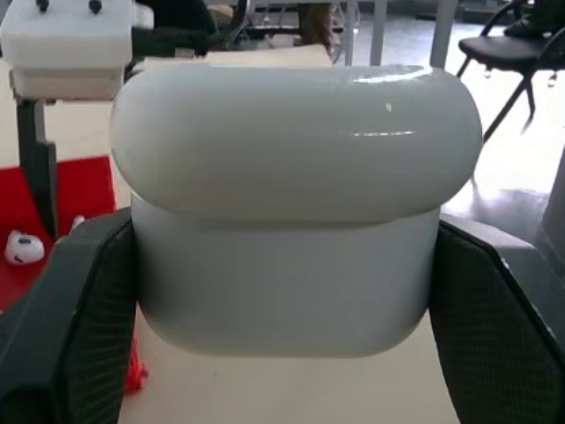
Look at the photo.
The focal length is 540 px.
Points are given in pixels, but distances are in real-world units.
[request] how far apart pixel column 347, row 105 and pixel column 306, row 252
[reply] Best guess: 2.3 centimetres.
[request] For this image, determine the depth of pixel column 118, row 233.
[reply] Maybe 8.5 centimetres.
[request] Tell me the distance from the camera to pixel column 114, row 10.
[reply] I'd say 22.4 centimetres.
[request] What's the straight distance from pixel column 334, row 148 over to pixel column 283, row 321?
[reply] About 3.1 centimetres, straight-line.
